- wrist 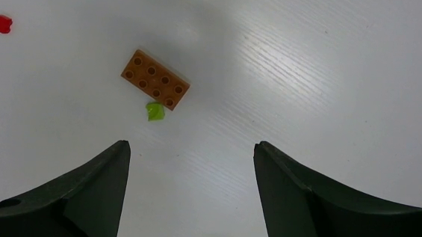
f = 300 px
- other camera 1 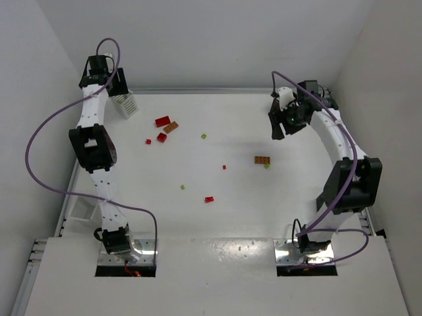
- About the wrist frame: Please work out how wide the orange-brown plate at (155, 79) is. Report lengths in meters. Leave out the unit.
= 0.034
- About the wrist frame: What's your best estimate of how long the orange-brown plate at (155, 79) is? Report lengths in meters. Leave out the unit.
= 0.063
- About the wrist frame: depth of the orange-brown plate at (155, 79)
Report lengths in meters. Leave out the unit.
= 0.292
